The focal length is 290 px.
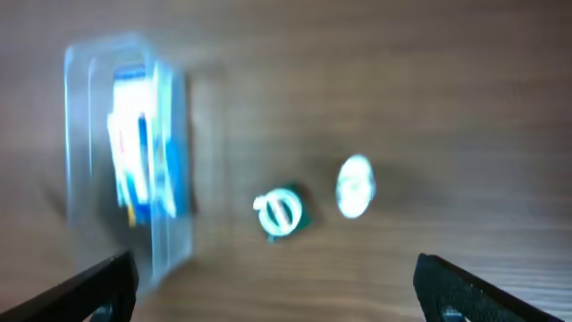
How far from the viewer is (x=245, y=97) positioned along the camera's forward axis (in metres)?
0.43

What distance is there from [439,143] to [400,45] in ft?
0.45

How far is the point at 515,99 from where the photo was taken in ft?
1.14

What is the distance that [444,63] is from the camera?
0.37m

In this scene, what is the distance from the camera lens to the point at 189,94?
44.8cm

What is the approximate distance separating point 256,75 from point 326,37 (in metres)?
0.11

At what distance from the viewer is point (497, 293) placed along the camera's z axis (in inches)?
2.59

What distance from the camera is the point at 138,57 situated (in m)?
0.47

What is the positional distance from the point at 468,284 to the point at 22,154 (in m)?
0.69

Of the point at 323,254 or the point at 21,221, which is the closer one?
the point at 323,254

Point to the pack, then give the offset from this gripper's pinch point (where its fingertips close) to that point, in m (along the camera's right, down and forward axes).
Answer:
(279, 213), offset (-0.005, 0.035, 0.287)

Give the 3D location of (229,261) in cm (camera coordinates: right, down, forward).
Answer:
(-8.0, 15.0, 42.6)

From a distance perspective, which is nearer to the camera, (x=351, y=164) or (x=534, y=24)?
(x=351, y=164)

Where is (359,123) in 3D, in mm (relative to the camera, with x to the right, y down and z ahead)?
(102, -48, 388)

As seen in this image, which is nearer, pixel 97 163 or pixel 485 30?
pixel 485 30

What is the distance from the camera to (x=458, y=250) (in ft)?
1.17

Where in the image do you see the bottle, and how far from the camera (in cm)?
(355, 186), 27.4 cm

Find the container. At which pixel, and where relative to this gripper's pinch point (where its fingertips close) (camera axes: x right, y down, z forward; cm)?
(174, 241), offset (-16.8, 9.2, 35.2)

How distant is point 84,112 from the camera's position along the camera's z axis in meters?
0.49

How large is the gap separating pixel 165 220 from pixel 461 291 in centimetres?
42.5
